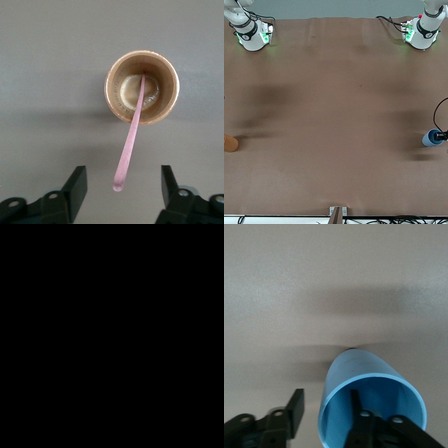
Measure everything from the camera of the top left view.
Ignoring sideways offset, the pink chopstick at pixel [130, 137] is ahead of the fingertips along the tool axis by 3 centimetres.
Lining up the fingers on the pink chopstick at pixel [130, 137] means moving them 1 centimetre to the right and 2 centimetres up.
